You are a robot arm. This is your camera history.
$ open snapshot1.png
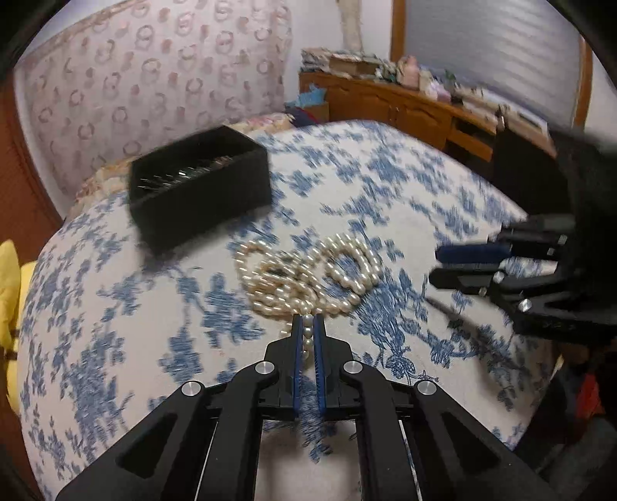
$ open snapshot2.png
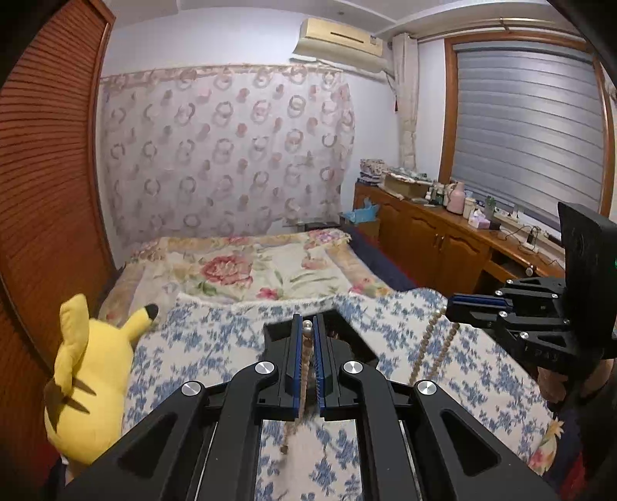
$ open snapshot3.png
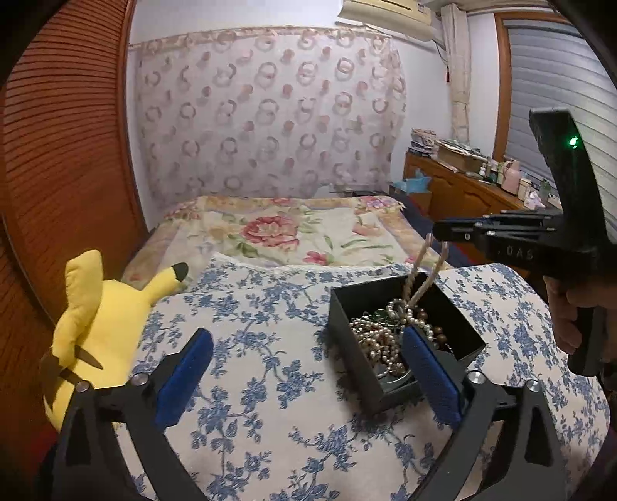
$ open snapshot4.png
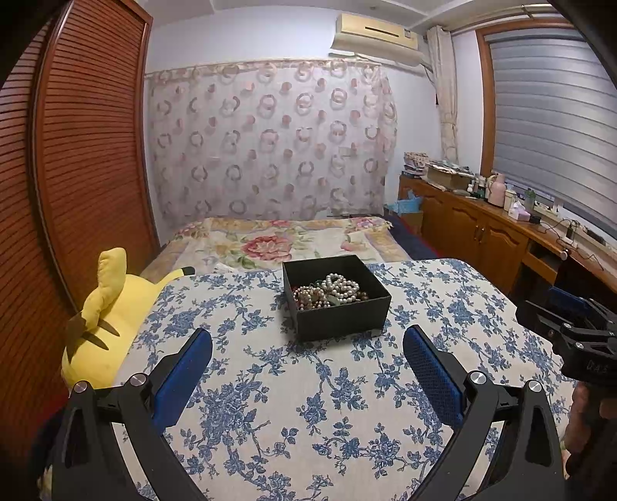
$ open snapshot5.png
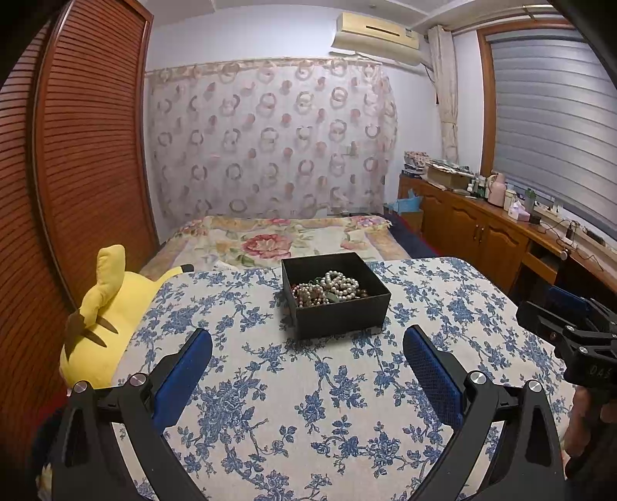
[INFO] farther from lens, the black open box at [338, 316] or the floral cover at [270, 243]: The floral cover
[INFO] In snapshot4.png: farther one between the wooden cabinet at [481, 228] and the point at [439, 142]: The point at [439, 142]
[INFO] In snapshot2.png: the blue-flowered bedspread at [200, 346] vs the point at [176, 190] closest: The blue-flowered bedspread at [200, 346]
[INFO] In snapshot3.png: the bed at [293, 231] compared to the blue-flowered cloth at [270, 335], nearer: The blue-flowered cloth
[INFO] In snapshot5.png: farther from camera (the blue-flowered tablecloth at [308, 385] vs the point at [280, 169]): The point at [280, 169]
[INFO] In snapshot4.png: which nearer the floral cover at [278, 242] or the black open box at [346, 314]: The black open box
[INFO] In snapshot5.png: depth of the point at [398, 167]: 215.0 centimetres
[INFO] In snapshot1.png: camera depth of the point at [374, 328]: 14.3 centimetres
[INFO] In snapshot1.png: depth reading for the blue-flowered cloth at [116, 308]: 14.6 centimetres
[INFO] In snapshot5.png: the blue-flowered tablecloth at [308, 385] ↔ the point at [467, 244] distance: 163.9 centimetres
